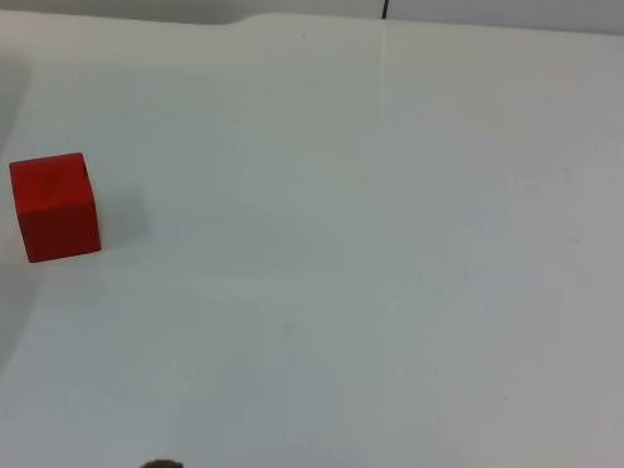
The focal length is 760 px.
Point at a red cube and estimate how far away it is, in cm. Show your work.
Pixel: (54, 203)
Edges: (47, 158), (64, 256)
Size in the image = sqrt((64 - 47)^2 + (256 - 158)^2) = 99 px
Real size: about 6.6 cm
Distance = focal length * real size / size in the image = 760 * 6.6 / 99 = 50.7 cm
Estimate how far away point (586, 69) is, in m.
0.670
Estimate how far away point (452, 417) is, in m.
0.442
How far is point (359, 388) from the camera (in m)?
0.455
